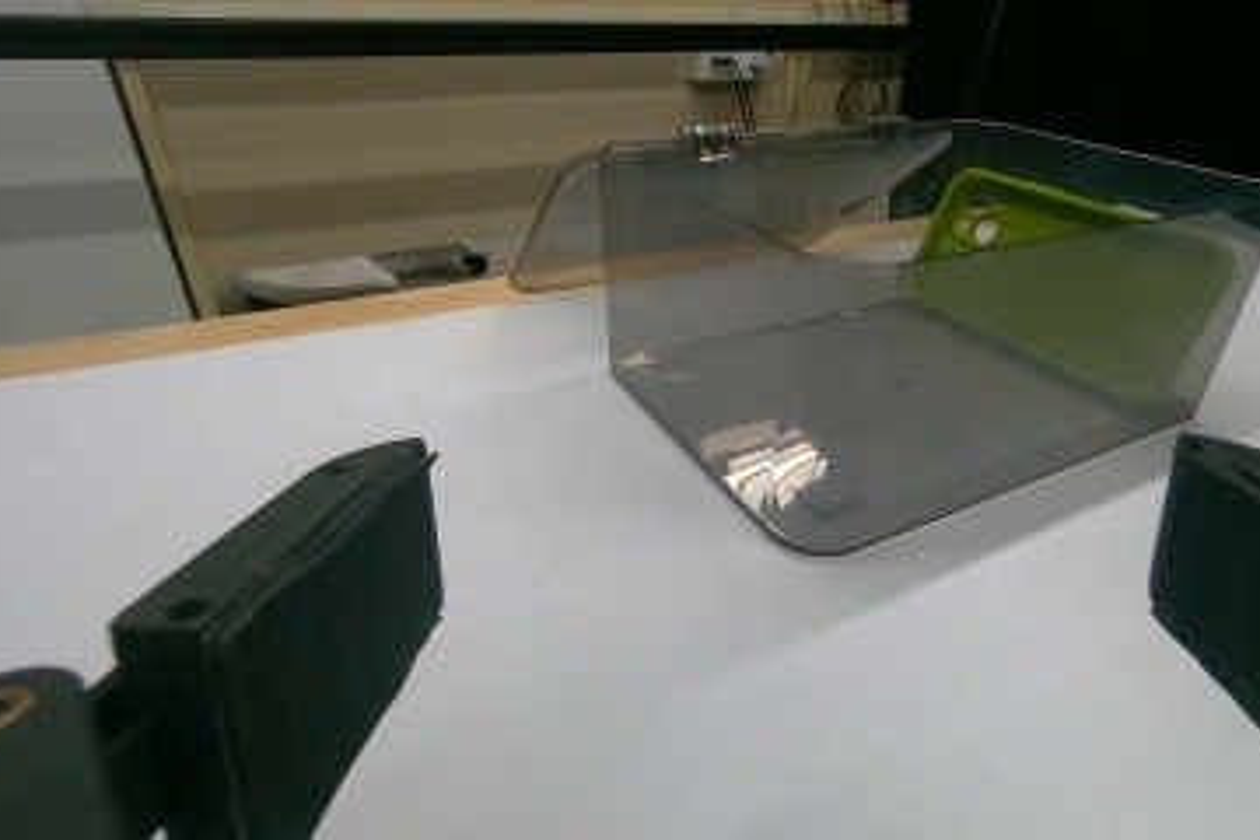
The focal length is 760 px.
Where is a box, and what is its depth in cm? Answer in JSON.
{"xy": [922, 302], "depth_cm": 20.6}
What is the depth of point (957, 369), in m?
0.227
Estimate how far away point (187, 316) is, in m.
1.215
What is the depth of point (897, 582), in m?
0.236
